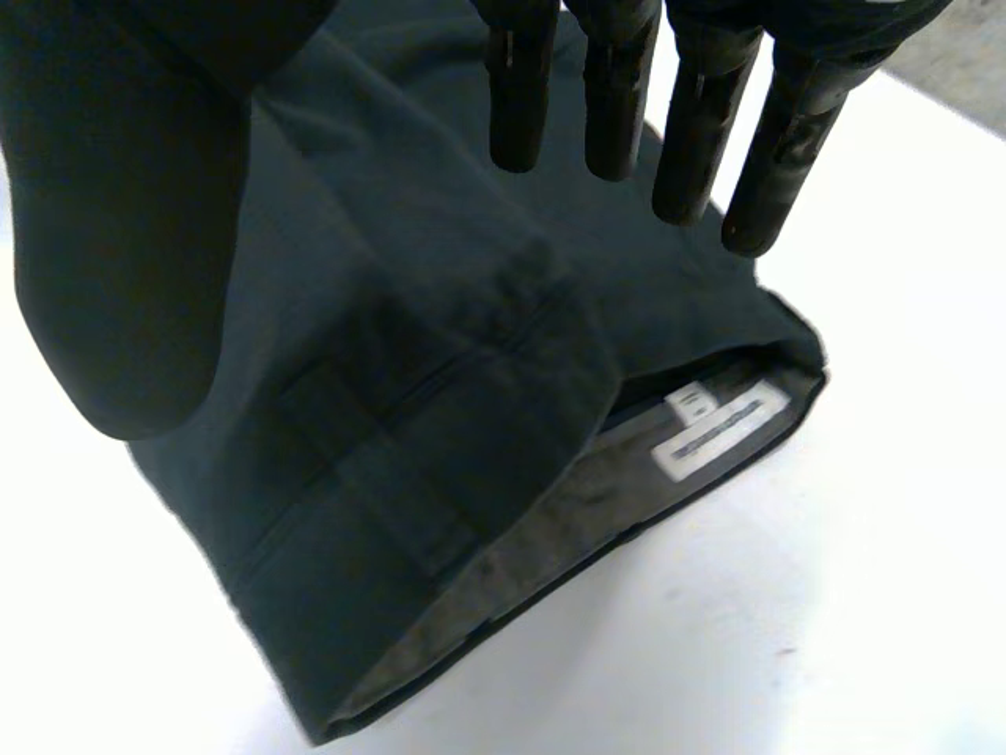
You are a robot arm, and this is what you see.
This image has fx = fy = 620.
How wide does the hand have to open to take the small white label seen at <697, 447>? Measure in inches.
I'd estimate 0.7 inches.
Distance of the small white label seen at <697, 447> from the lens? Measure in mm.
Close to 262 millimeters.
